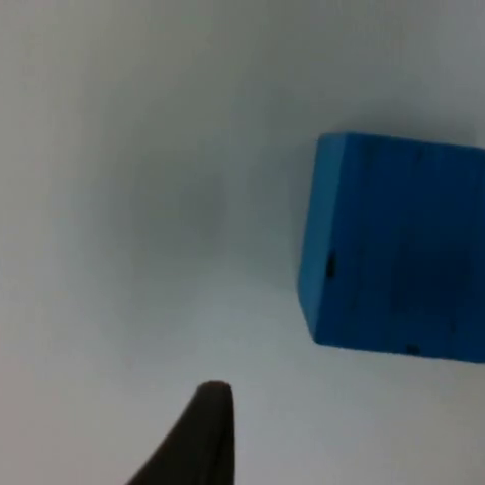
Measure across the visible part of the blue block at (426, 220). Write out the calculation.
True span ≈ 4.9 cm
Opposite edges: (410, 355), (436, 142)
Span in pixels = √((436 − 410)² + (355 − 142)²) = 215 px
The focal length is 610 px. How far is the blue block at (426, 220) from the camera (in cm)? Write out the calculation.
Depth = focal length × true span ÷ span in pixels = 610 × 4.9 ÷ 215 = 13.9 cm
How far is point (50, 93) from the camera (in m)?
0.19
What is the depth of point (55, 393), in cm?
20.0
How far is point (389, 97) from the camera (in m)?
0.19
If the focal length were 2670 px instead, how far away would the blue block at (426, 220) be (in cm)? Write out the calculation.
Depth = focal length × true span ÷ span in pixels = 2670 × 4.9 ÷ 215 = 60.9 cm
